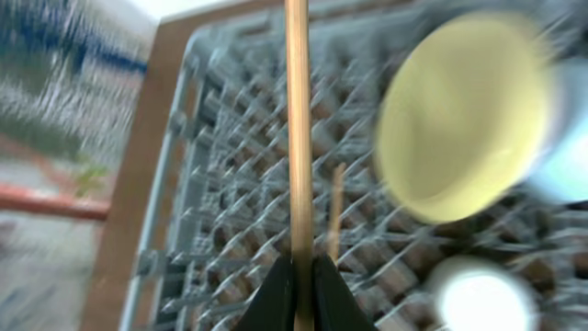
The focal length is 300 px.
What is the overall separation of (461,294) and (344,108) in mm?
256

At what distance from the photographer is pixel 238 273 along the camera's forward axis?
394mm

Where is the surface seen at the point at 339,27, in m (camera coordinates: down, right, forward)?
(-0.181, 0.056, 0.388)

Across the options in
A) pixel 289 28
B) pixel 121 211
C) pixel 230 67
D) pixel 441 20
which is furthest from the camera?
pixel 121 211

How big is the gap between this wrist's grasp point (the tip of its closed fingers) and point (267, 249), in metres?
0.30

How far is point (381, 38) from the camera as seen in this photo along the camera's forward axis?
393 mm

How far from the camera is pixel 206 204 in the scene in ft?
1.47

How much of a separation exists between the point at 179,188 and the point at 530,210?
1.359 ft

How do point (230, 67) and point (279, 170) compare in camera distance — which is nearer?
point (279, 170)

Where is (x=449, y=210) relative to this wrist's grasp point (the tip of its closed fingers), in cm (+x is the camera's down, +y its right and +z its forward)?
(0.1, 12.0, 13.6)

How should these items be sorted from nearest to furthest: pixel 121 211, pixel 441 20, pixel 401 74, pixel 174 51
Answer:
pixel 401 74 < pixel 441 20 < pixel 121 211 < pixel 174 51

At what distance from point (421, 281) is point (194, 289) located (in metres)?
0.29

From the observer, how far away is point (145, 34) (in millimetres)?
632

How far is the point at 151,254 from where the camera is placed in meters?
0.38

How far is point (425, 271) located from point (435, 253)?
0.073ft

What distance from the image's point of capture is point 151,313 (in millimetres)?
372

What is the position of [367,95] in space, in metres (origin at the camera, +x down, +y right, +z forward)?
(-0.092, 0.093, 0.388)

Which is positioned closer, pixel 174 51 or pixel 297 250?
pixel 297 250

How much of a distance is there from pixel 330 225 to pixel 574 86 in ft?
0.83

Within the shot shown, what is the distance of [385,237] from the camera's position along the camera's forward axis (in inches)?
13.29

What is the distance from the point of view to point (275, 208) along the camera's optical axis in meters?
0.40

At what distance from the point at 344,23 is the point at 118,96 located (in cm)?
46.0

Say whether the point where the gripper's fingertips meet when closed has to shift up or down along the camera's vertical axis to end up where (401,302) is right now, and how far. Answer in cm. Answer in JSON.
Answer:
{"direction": "down", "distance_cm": 11.1}

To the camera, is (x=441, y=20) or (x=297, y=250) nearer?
(x=297, y=250)

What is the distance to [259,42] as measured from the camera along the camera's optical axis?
1.441 feet

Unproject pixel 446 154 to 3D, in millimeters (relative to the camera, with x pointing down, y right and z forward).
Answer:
(-9, 117, 232)

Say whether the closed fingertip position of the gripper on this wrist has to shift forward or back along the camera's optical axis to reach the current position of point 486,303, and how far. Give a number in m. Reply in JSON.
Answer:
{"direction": "forward", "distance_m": 0.116}
